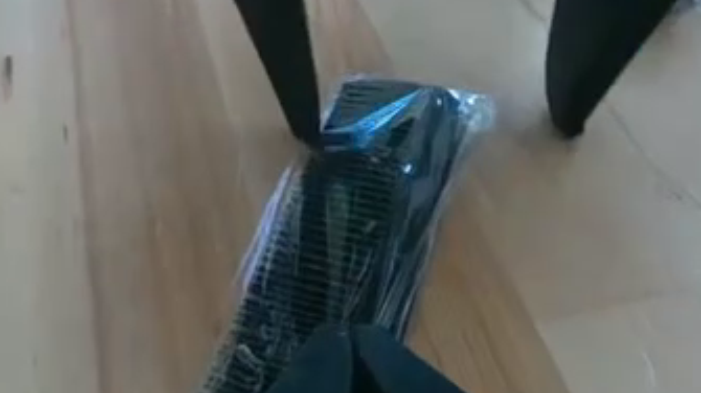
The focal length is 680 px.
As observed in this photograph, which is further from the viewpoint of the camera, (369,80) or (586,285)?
(369,80)

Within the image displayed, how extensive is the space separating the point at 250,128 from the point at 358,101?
20 mm

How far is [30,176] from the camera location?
104mm

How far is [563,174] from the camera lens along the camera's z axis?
0.115 m

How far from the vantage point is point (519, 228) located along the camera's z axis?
10.7 cm

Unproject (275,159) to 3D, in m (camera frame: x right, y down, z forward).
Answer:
(-0.013, -0.006, 0.112)

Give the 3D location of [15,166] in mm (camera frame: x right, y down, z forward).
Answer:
(-54, -5, 105)

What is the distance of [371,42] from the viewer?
0.133 meters

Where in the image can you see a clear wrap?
(358,218)

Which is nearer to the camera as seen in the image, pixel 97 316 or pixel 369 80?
pixel 97 316

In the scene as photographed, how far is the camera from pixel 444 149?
116 millimetres

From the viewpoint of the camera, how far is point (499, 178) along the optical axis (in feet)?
0.371

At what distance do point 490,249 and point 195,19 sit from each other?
0.071 meters

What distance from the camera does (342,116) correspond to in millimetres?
119

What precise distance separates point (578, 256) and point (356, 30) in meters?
0.061

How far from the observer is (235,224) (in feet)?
0.338

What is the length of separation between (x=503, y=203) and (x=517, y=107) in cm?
2.3
